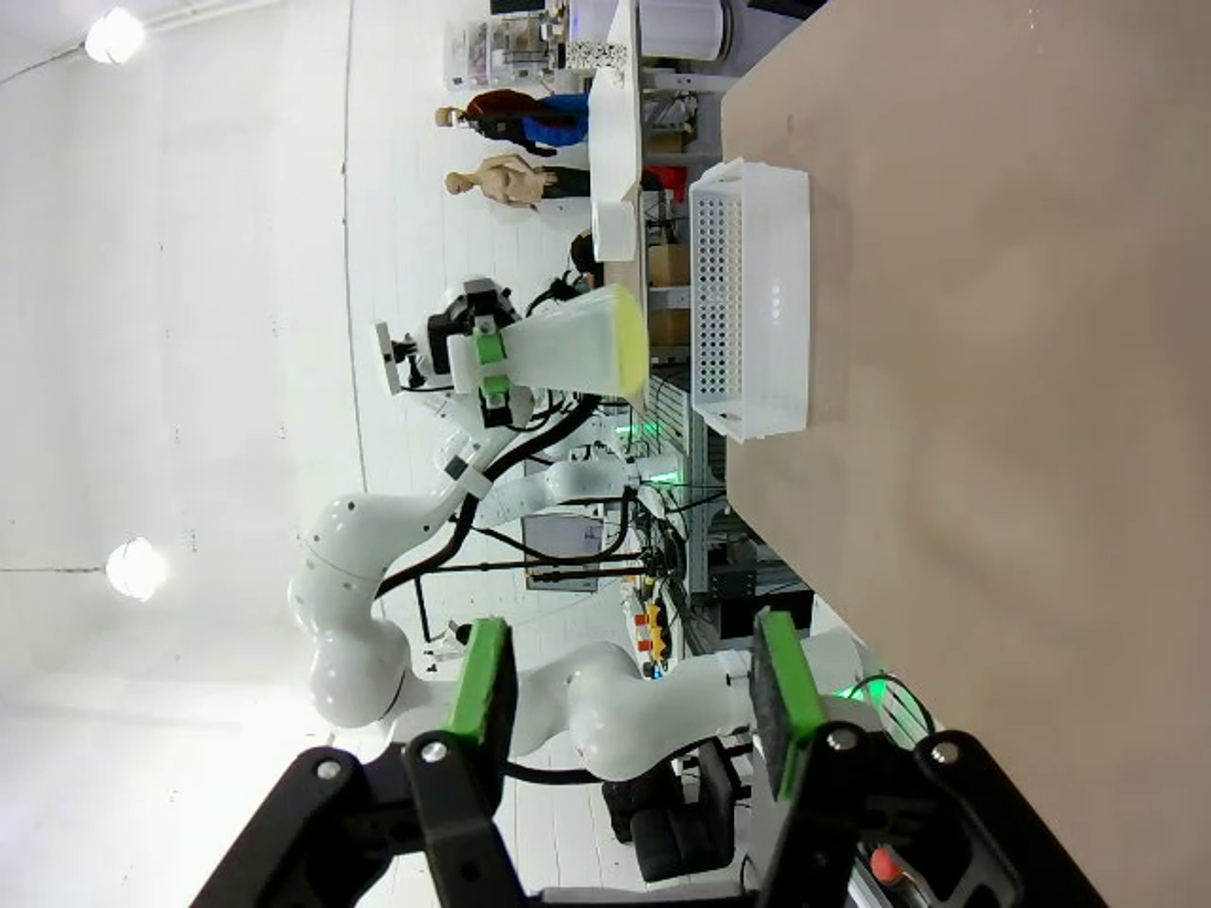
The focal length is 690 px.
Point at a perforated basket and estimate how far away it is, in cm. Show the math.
Position in the image: (752, 292)
Endpoints: (749, 163), (752, 437)
Span in the image = sqrt((752 - 749)^2 + (437 - 163)^2) = 274 px
Physical span ≈ 27.2 cm
Distance from the camera = focal length * physical span / span in the image = 690 * 27.2 / 274 = 68.5 cm
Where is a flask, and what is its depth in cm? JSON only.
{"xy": [578, 349], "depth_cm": 60.0}
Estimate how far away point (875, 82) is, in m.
0.474
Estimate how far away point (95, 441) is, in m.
3.747
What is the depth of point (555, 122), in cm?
343.5
